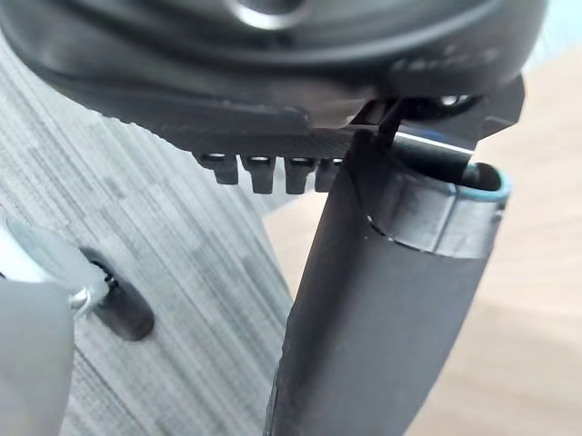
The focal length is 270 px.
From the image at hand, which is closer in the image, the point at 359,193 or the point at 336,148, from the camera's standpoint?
the point at 359,193

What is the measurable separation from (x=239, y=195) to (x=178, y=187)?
136 millimetres

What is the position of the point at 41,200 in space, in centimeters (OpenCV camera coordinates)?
(-45.8, -5.5, 47.8)

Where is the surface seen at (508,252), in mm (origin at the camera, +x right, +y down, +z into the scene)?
(189, 19, 248)

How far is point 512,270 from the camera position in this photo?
250 millimetres

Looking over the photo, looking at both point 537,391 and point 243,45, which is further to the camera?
point 537,391

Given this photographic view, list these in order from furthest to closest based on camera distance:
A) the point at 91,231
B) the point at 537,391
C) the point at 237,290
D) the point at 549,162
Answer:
the point at 237,290
the point at 91,231
the point at 537,391
the point at 549,162

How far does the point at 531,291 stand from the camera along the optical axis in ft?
0.80

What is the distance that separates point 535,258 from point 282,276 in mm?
523

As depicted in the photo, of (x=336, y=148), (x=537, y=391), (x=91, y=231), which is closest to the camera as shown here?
(x=336, y=148)

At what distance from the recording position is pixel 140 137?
0.58 metres

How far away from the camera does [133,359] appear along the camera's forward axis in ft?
1.65

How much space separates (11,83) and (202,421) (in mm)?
731

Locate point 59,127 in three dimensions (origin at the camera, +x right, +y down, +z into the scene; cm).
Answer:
(-45.3, -19.6, 50.9)

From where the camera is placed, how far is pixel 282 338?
65.2 centimetres

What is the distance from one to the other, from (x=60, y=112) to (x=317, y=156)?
0.65 meters

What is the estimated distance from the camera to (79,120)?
527 millimetres

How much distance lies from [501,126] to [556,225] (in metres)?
0.22

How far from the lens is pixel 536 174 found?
0.21 meters

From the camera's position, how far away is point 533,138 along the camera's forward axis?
209mm

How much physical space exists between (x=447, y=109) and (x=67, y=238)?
0.62m

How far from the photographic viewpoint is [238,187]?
0.67 metres

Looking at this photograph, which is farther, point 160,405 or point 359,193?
point 160,405
